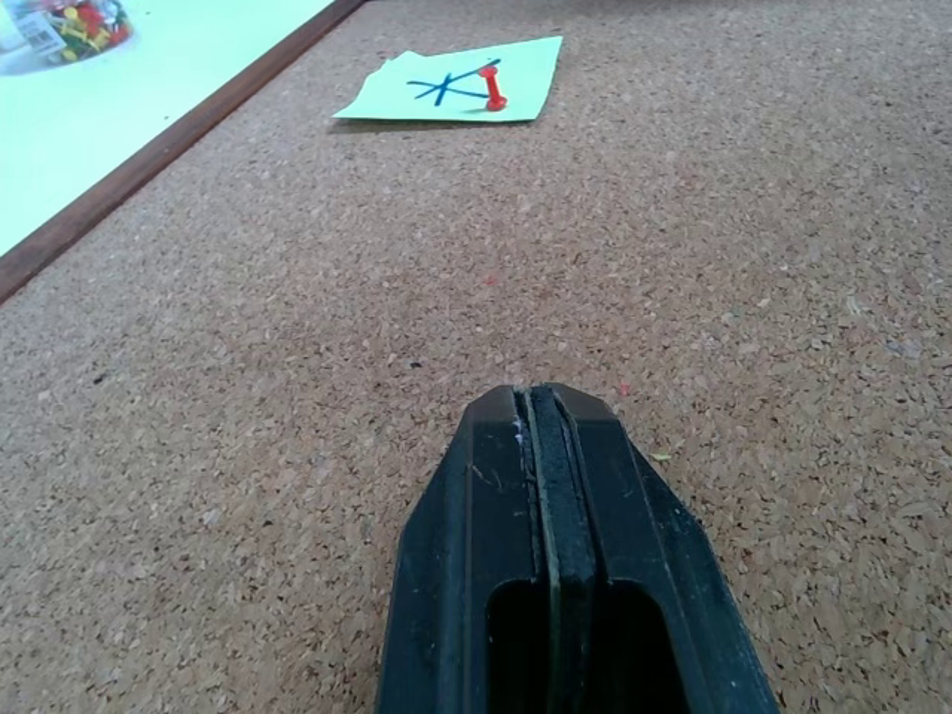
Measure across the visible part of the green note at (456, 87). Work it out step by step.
True size: about 7.3 cm
Endpoints: (355, 98), (551, 77)
Apparent size = sqrt((551 - 355)^2 + (98 - 77)^2) = 197 px
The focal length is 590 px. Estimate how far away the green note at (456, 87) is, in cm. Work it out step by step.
Distance from the camera = focal length * true size / apparent size = 590 * 7.3 / 197 = 21.9 cm
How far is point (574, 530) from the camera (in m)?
0.064
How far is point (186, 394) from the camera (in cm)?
13.1
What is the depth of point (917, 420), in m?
0.099
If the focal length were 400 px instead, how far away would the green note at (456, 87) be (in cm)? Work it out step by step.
Distance from the camera = focal length * true size / apparent size = 400 * 7.3 / 197 = 14.8 cm
